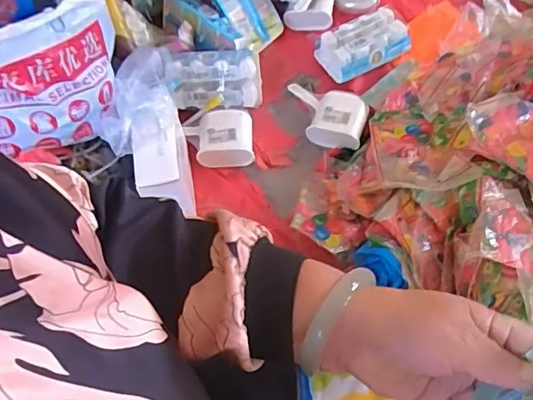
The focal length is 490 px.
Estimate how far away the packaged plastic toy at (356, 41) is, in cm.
102.3
